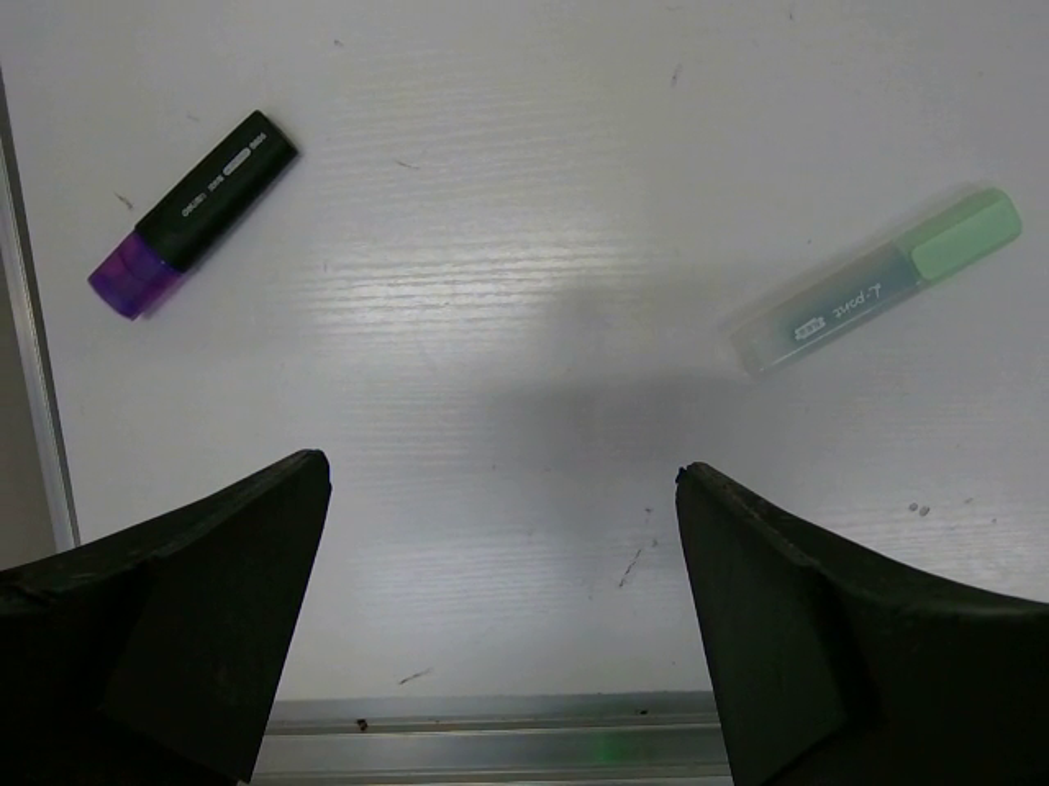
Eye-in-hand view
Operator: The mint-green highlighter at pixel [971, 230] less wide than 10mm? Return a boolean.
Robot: false
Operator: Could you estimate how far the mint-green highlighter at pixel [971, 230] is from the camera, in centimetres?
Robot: 25.0cm
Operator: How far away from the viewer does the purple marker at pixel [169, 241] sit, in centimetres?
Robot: 26.8cm
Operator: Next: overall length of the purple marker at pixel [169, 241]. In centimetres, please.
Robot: 10.5cm
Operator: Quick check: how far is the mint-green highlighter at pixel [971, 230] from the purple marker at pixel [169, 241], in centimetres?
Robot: 32.5cm
